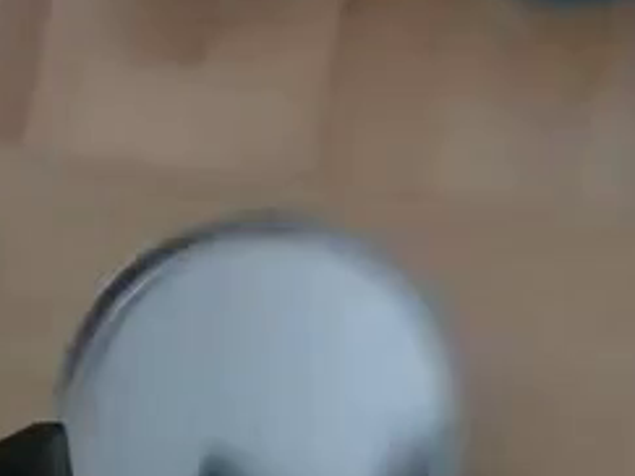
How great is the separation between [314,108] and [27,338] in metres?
0.122

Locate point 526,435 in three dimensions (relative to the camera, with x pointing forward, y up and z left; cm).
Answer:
(22.0, -5.2, -5.5)

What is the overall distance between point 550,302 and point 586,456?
42 mm

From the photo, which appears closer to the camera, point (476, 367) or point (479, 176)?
point (476, 367)

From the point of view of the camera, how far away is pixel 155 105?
304 millimetres

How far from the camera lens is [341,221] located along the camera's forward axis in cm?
24.4

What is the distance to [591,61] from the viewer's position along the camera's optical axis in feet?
0.944

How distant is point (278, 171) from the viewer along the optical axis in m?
0.290

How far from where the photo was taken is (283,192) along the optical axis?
0.250 meters

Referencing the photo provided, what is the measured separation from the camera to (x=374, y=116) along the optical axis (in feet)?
0.958

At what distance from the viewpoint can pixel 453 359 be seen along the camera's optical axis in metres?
0.228

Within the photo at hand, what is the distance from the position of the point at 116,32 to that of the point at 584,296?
0.191 m

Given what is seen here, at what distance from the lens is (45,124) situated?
1.009 ft

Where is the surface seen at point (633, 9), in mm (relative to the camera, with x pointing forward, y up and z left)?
(291, 75, -105)

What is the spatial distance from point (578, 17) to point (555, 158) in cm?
5.1
